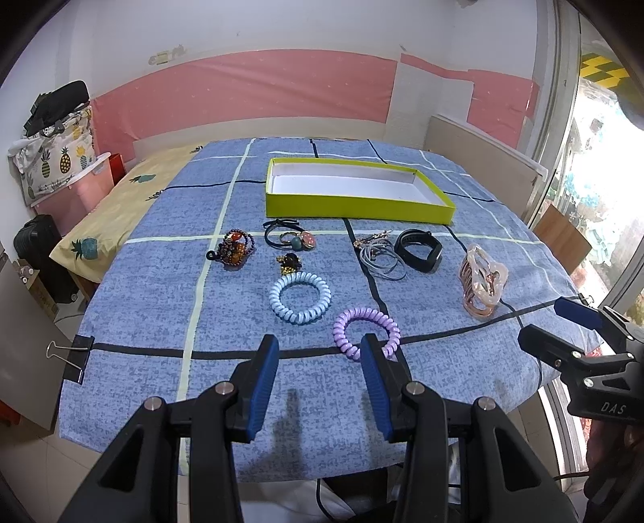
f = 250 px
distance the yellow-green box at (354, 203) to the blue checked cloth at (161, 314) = 25 cm
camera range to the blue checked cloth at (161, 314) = 18 cm
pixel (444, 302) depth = 23 cm
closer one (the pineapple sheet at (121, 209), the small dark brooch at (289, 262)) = the small dark brooch
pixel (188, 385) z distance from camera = 15 cm
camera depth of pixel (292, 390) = 15 cm
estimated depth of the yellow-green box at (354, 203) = 30 cm
